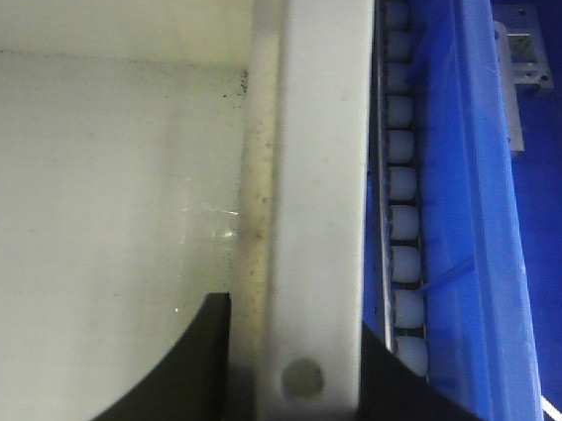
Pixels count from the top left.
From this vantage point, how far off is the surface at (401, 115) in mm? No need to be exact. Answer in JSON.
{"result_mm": 450}

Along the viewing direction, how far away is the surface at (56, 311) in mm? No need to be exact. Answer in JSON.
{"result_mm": 280}

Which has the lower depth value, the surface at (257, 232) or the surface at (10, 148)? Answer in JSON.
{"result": "surface at (257, 232)"}

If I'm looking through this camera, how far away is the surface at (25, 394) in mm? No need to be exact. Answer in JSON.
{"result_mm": 273}

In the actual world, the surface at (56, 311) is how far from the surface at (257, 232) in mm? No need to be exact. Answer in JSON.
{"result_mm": 244}

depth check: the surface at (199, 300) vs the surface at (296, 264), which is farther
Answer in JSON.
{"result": "surface at (199, 300)"}

